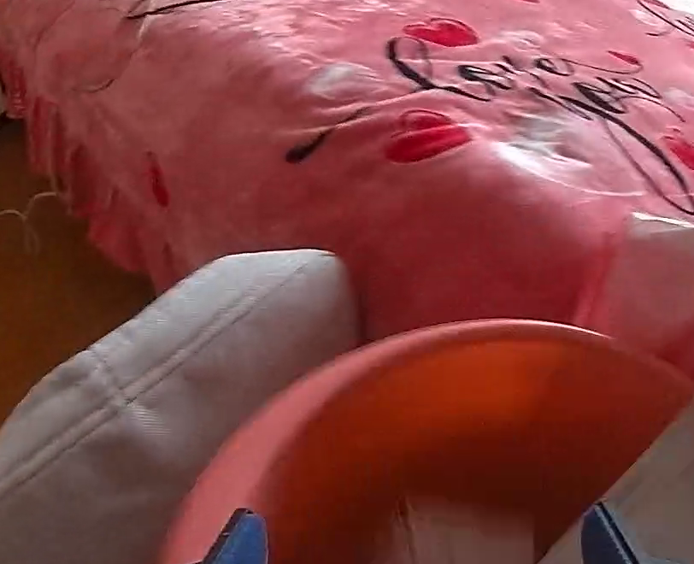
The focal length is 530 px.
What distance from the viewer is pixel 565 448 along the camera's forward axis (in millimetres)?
196

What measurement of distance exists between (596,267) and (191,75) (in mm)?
389

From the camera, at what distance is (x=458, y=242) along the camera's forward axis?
28.2 centimetres

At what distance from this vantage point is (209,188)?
1.339 ft

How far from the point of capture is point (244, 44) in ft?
1.433

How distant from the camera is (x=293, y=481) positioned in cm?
14.7

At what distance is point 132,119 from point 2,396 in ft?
1.696

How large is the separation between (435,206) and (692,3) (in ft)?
3.962

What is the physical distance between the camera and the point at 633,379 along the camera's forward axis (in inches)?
6.94

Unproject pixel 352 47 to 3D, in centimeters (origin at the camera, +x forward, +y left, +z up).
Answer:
(43.5, 0.1, 21.0)

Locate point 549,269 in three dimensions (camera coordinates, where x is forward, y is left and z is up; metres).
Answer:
(0.253, -0.102, 0.008)

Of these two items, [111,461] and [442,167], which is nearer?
[111,461]

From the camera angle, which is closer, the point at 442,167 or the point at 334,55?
the point at 442,167

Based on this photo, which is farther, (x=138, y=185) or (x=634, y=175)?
(x=138, y=185)

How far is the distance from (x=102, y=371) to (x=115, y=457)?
3.8cm

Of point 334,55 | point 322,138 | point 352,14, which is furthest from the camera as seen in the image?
point 352,14

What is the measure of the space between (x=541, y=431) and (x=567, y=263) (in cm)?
9.4

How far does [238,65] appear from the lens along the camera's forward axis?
41.7 cm

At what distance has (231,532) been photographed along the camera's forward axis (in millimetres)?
101

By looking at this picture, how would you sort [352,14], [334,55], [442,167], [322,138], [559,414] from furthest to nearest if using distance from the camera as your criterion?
[352,14] > [334,55] > [322,138] > [442,167] > [559,414]

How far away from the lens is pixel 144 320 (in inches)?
8.63

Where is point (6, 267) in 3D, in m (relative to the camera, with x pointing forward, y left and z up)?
(0.885, 0.678, 0.062)

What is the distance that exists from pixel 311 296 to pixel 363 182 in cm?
8.6
